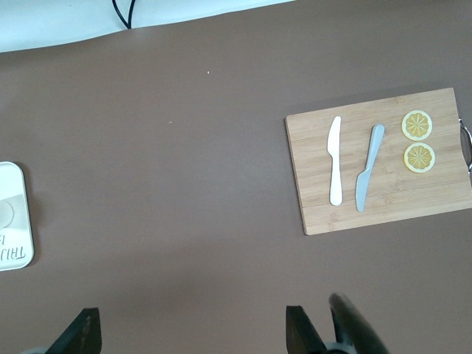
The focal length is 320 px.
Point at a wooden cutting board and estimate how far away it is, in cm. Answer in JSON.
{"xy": [400, 194], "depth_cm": 61.4}
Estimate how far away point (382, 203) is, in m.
0.614
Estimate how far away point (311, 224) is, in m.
0.619
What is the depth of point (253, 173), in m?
0.635
